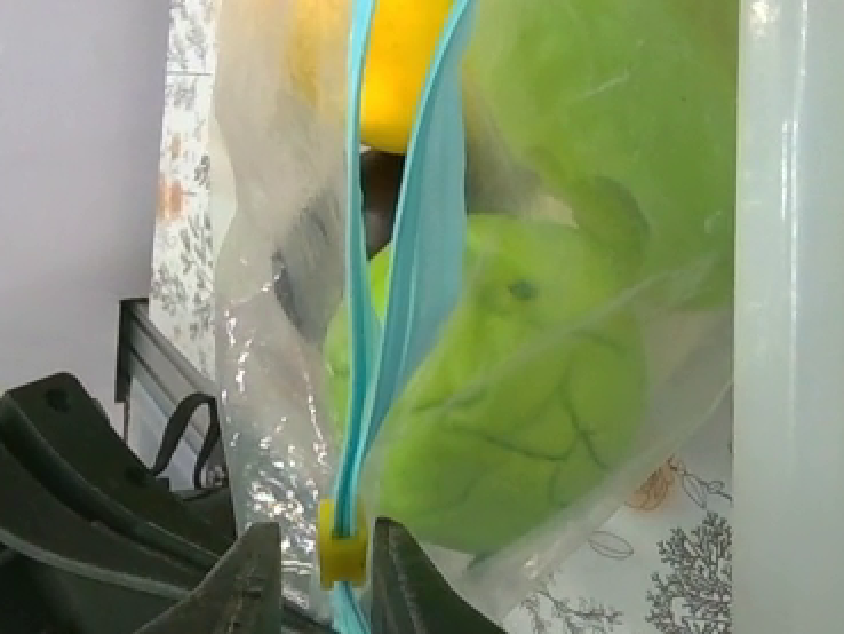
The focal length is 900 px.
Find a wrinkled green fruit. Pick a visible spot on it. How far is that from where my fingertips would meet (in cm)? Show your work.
Where the fingertips would meet: pixel (326, 542), depth ≈ 14.9 cm
Wrinkled green fruit: pixel (520, 415), depth ≈ 17.7 cm
Forward = object depth - fingertip depth = 17.7 - 14.9 = 2.8 cm
Right of the fingertips ≈ 3.8 cm
Down from the fingertips ≈ -2.1 cm
Total distance = √(forward² + right² + down²) = √(2.8² + 3.8² + (-2.1)²) = 5.2 cm
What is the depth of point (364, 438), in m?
0.150
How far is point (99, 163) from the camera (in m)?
0.705
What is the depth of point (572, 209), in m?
0.172
